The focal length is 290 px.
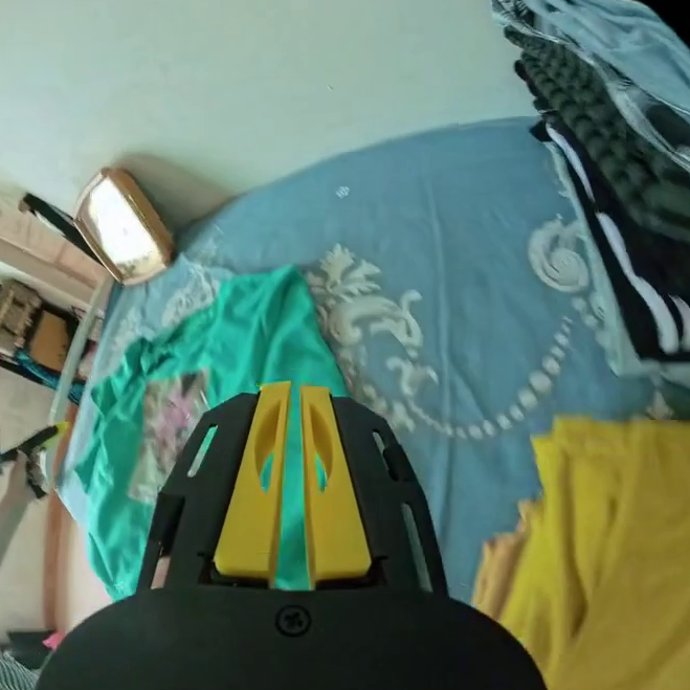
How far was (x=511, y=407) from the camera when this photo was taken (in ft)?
0.78

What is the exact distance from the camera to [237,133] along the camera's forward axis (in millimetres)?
499

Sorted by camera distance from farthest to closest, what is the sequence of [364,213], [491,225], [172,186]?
[172,186], [364,213], [491,225]

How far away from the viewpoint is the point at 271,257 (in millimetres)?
480

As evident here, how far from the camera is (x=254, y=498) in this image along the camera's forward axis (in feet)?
0.21

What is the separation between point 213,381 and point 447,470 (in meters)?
0.34

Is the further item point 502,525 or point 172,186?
point 172,186

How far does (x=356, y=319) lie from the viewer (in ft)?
1.16

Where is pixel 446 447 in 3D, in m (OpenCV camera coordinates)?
(0.095, 0.089, 0.250)

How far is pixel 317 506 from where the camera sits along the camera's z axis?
0.216 feet

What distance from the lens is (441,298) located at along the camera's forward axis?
0.32 metres

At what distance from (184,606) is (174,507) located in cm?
2.9

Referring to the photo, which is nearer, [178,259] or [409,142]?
[409,142]

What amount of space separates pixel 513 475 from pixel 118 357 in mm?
885

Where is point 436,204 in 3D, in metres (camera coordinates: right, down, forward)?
(0.127, -0.190, 0.372)

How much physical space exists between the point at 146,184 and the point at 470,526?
947 millimetres

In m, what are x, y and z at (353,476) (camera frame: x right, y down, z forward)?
(0.003, 0.036, 0.076)

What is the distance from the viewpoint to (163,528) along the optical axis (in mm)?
52

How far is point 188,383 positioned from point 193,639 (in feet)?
1.55

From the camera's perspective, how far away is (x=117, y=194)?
56.0cm

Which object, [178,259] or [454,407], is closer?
[454,407]

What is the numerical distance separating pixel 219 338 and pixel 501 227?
0.42m

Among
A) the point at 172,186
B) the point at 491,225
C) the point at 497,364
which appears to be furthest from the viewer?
the point at 172,186
